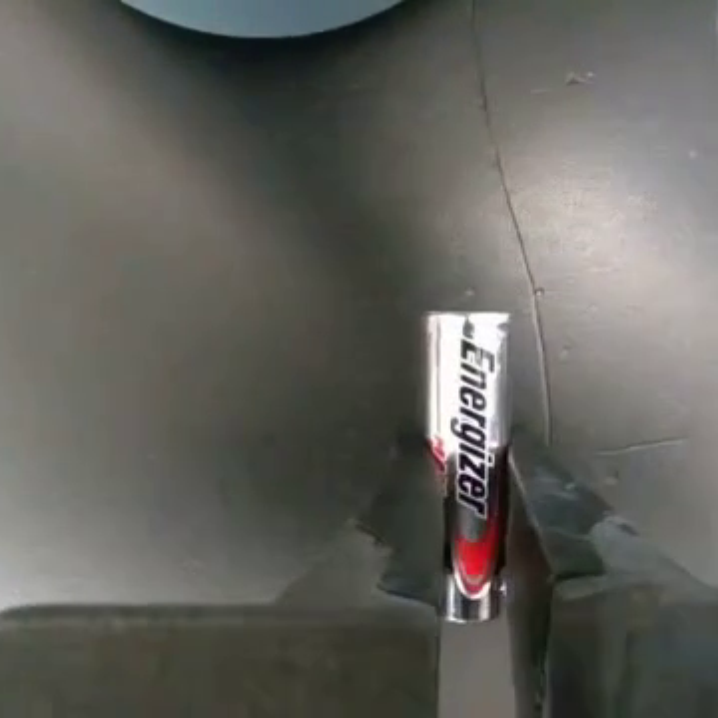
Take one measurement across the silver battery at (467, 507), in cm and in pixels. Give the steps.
Real span ≈ 4.3 cm
Edge pixels: (467, 314), (467, 621)
Span in pixels = 621 - 314 = 307 px
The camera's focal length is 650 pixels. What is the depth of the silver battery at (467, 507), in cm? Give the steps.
Distance from the camera = focal length * real span / span in pixels = 650 * 4.3 / 307 = 9.1 cm
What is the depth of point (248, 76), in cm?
9.9
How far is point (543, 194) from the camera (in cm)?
10.0
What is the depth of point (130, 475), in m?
0.107
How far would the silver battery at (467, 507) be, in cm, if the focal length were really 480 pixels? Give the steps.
Distance from the camera = focal length * real span / span in pixels = 480 * 4.3 / 307 = 6.7 cm
